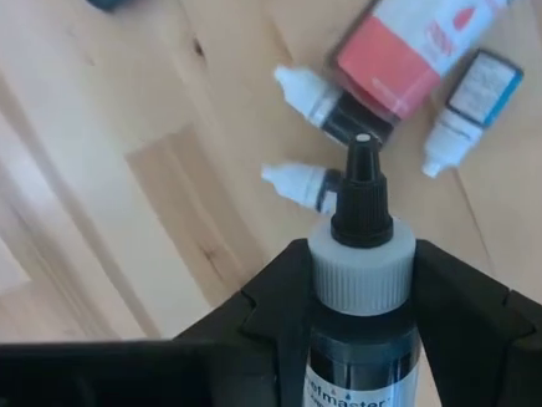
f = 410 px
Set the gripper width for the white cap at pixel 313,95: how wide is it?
1.4cm.
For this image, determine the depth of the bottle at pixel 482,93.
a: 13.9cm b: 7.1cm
a
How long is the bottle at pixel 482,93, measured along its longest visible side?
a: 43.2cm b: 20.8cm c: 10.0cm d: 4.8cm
d
